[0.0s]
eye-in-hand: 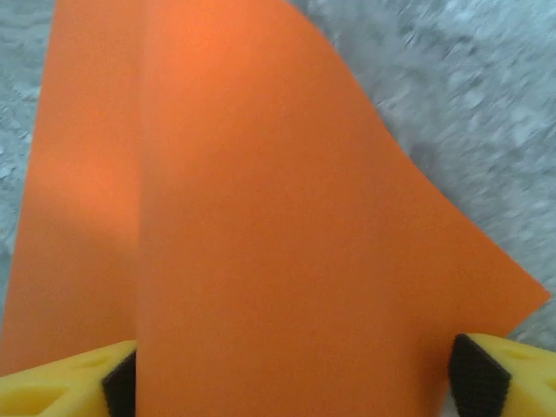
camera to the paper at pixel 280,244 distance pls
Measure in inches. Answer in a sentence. The paper at pixel 280,244 sits about 3.7 in away.
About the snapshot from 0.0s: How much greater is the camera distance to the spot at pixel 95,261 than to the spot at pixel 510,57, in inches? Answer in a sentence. That's about 1.6 in.
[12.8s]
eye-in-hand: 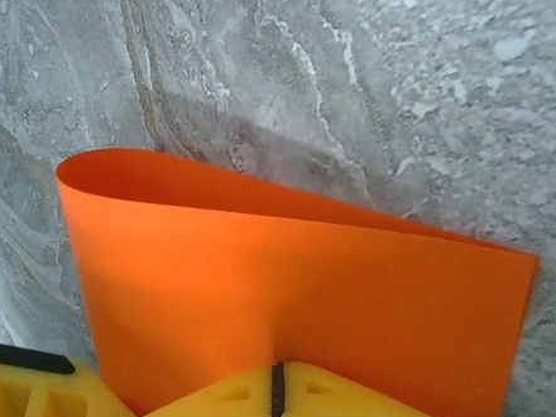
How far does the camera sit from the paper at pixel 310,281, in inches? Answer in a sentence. It's roughly 3.2 in from the lens.
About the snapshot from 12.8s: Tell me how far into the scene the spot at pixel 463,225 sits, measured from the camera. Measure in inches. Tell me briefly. Looks like 2.8 in.
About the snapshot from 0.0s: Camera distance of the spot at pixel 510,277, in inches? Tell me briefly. About 3.5 in.
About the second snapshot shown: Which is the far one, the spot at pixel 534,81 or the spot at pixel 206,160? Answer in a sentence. That would be the spot at pixel 206,160.
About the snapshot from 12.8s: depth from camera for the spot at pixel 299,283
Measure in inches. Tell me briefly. Maybe 3.3 in.
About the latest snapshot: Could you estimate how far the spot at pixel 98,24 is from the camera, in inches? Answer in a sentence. Its depth is about 4.5 in.
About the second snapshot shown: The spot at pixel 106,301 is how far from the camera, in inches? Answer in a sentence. That's 4.2 in.
